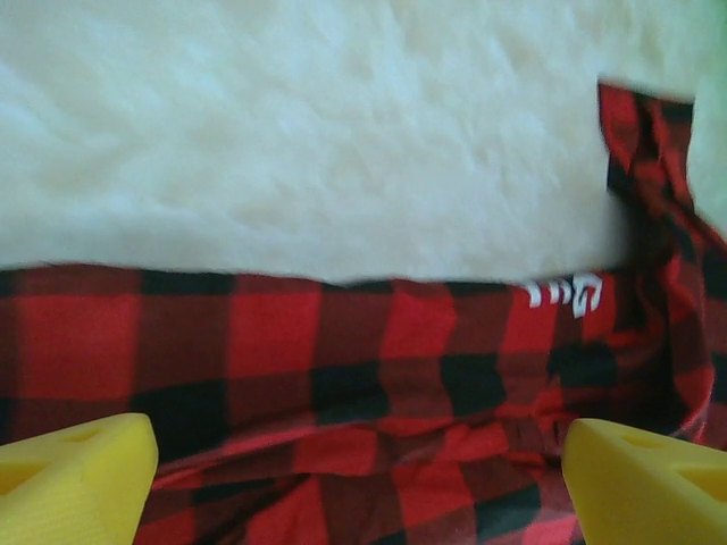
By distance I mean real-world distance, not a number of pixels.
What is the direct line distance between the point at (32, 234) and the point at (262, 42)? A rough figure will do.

143 millimetres

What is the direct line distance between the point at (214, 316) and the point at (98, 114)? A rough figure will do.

104 millimetres

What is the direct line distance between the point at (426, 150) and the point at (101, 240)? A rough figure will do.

184 millimetres

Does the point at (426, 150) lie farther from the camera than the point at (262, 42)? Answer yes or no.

yes

